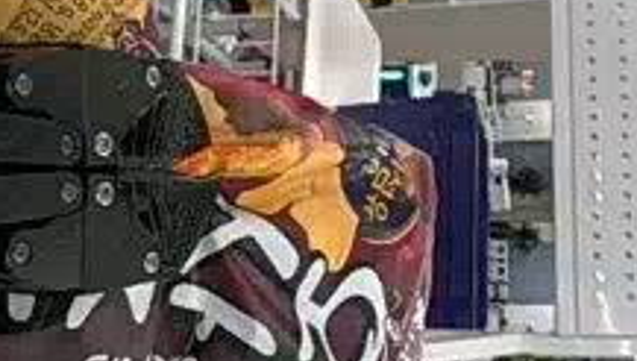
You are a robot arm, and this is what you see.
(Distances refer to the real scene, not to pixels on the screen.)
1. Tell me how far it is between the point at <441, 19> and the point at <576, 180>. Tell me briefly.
Straight line: 2.29 meters.
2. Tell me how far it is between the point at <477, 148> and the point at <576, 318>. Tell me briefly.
Straight line: 0.89 meters.
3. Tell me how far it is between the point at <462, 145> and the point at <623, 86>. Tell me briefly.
Straight line: 0.86 meters.
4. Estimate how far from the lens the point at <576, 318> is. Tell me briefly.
That's 0.47 meters.
